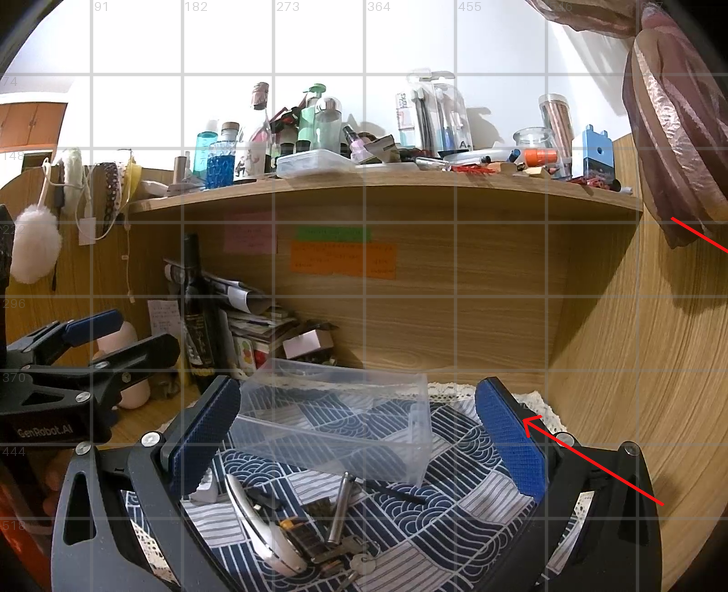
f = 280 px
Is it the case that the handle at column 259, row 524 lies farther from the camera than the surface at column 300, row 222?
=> No.
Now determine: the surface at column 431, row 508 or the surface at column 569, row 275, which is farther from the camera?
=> The surface at column 569, row 275.
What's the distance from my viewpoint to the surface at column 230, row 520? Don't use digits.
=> Twenty-one centimetres.
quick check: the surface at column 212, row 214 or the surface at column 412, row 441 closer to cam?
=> The surface at column 412, row 441.
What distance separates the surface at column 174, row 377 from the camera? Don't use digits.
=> Forty-nine centimetres.
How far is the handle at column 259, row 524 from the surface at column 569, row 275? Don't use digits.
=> Fifty-six centimetres.
